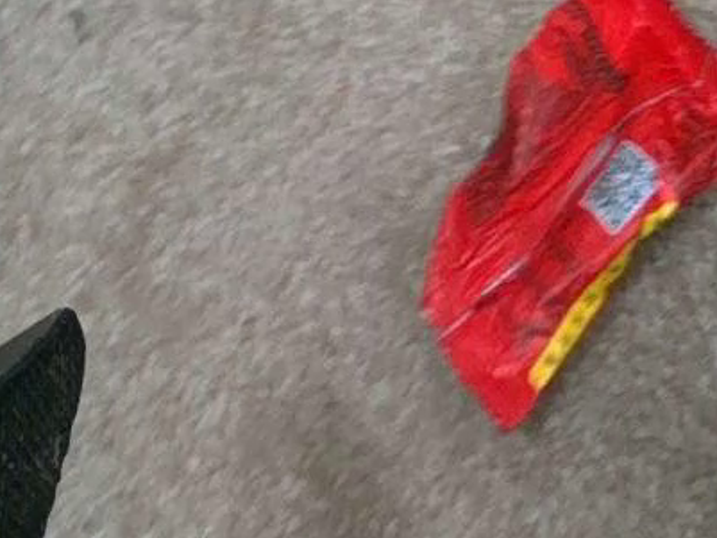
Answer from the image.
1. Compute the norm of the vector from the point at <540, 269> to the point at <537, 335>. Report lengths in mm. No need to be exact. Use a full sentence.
distance from the point at <540, 269> to the point at <537, 335> is roughly 10 millimeters
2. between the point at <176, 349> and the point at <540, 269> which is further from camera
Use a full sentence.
Looking at the point at <176, 349> and the point at <540, 269>, the one further back is the point at <176, 349>.
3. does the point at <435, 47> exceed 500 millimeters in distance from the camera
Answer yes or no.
no
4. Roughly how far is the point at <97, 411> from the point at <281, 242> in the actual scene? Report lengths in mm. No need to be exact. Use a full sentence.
The direct distance between the point at <97, 411> and the point at <281, 242> works out to 52 millimeters.
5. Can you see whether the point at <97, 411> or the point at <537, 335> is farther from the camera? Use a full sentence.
Of the point at <97, 411> and the point at <537, 335>, the more distant from the viewpoint is the point at <97, 411>.
